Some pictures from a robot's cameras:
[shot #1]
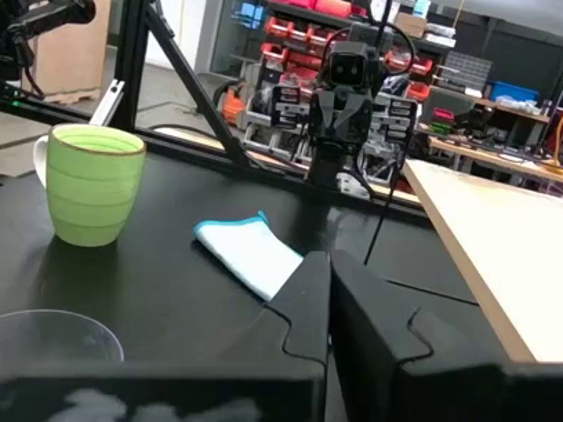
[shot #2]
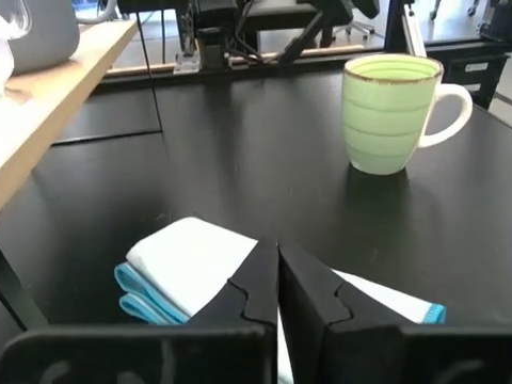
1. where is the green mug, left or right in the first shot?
left
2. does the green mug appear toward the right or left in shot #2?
right
